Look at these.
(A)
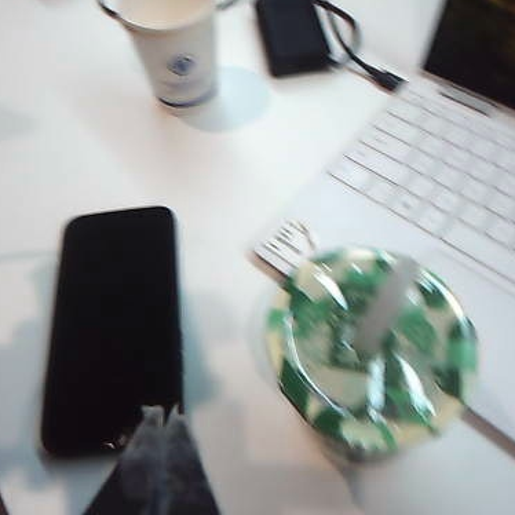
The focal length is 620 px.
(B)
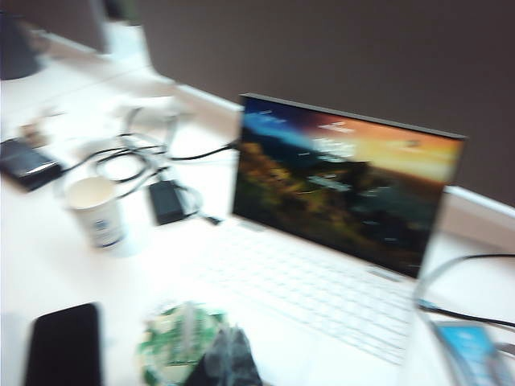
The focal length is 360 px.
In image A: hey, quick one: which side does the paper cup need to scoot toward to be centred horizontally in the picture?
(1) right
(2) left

1

